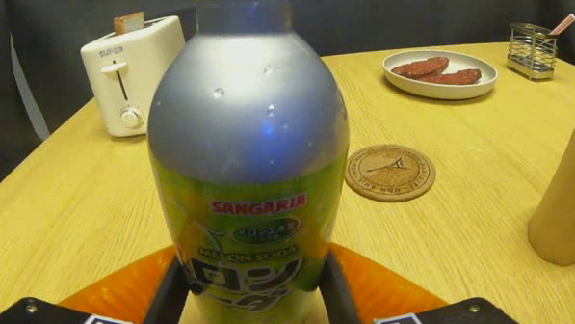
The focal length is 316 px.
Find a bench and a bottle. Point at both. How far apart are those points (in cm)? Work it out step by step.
Bench: pixel (477, 247), depth ≈ 17.9 cm
Bottle: pixel (246, 150), depth ≈ 7.7 cm
Gap across the image ≈ 20.0 cm
Depth gap = 17.9 - 7.7 = 10.2 cm
Total distance = sqrt(gap across the image^2 + depth gap^2) = sqrt(20.0^2 + 10.2^2) = 22.5 cm
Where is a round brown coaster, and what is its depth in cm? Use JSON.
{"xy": [391, 172], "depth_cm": 28.4}
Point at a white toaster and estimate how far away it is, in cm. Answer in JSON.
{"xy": [132, 74], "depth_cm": 39.5}
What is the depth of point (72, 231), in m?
0.267
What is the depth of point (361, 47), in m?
0.778
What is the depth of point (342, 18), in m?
0.745
